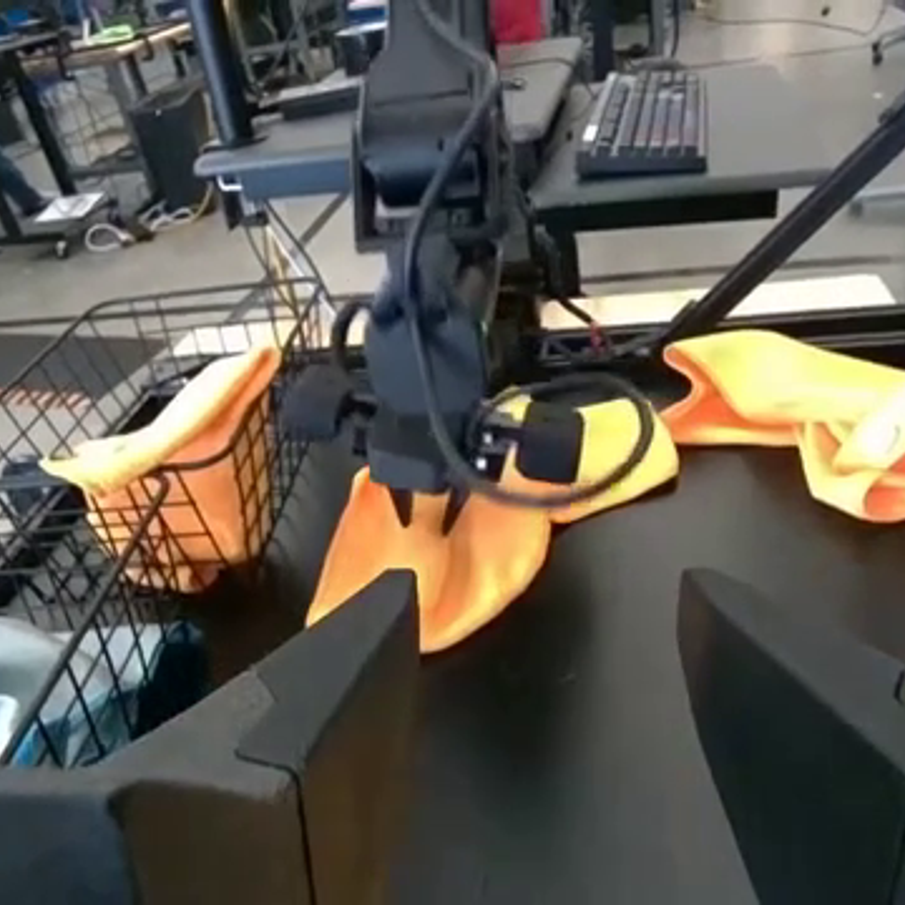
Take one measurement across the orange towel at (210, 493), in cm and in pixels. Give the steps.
Physical size ≈ 11.2 cm
Edges: (163, 414), (247, 556)
Size in pixels = sqrt((247 - 163)^2 + (556 - 414)^2) = 165 px
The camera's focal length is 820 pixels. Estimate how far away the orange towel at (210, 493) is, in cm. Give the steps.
Distance = focal length * physical size / size in pixels = 820 * 11.2 / 165 = 55.7 cm
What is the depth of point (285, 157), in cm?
102.8
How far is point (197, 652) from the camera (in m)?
0.526
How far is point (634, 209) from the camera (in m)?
0.983
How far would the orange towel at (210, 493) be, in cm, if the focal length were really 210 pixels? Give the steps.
Distance = focal length * physical size / size in pixels = 210 * 11.2 / 165 = 14.3 cm
